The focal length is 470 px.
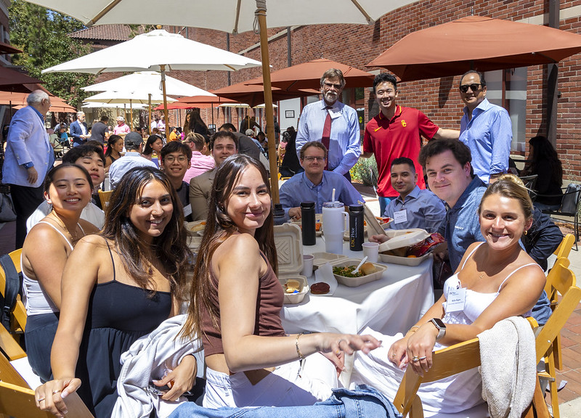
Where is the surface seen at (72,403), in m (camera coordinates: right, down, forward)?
(-0.70, 0.62, 1.50)

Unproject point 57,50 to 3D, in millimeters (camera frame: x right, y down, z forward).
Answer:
(-13722, -9355, 27547)

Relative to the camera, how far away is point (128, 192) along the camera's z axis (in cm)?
214

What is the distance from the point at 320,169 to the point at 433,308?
2.12 metres

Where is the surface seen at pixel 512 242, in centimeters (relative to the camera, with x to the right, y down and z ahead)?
(101, 15, 213)

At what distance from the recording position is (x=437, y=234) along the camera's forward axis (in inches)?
126

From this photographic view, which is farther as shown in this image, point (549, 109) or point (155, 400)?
point (549, 109)

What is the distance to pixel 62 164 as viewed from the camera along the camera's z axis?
2779 millimetres

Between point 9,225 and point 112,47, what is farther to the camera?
point 9,225

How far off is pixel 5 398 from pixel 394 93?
4.63m

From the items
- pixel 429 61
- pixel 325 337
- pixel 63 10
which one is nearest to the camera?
pixel 325 337

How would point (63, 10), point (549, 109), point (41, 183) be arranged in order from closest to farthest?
point (63, 10)
point (41, 183)
point (549, 109)

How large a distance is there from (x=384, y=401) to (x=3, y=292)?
2287 mm

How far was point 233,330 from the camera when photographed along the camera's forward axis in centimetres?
140

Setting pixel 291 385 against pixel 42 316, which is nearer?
pixel 291 385

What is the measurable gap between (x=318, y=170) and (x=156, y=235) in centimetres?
230

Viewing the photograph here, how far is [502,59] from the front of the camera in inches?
236

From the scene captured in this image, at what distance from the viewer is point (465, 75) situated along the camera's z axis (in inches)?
192

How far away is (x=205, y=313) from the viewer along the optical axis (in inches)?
66.3

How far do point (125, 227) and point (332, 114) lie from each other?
3.49 m

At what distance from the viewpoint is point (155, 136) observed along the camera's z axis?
26.6 feet

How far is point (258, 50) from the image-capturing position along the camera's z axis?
927 inches

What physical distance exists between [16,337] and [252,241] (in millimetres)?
2037
